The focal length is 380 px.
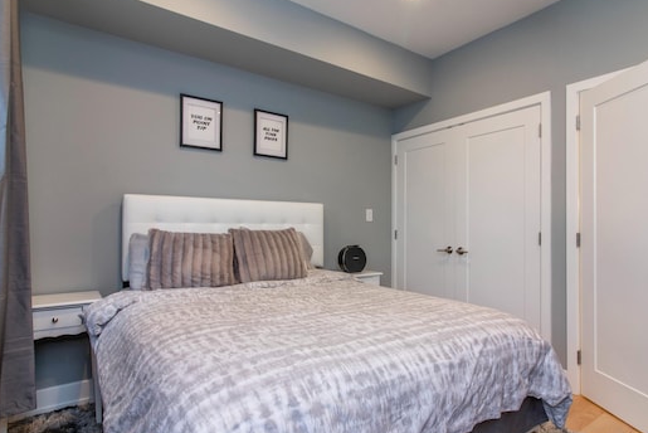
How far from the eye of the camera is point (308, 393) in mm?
1002

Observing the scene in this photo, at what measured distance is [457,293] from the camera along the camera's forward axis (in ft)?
10.9

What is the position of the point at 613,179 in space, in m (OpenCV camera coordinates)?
(1.77, -0.23, 2.20)

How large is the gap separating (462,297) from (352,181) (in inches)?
59.0

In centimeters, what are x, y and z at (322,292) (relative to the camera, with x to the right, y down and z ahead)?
(0, 45, 223)

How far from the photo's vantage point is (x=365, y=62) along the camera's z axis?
10.4 feet

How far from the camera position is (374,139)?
3.94 metres

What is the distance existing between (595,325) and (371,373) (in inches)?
79.7

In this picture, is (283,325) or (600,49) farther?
(600,49)

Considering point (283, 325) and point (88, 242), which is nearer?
point (283, 325)

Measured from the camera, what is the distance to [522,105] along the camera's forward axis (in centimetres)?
284

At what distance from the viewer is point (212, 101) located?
9.79 feet

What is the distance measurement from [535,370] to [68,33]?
127 inches

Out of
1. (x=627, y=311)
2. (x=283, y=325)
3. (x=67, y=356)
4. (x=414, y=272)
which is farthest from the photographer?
(x=414, y=272)

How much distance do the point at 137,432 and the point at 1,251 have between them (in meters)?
1.28

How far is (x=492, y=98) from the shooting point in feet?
10.1

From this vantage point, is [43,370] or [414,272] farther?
[414,272]

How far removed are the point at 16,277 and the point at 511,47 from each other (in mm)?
3555

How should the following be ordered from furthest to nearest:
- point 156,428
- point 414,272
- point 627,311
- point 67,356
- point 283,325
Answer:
point 414,272 > point 67,356 > point 627,311 > point 283,325 > point 156,428

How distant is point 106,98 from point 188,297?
1.50 m

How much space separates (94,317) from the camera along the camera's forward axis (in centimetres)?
191

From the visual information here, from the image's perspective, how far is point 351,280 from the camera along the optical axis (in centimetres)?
278

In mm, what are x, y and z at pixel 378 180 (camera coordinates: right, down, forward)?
(574, -371, 3947)
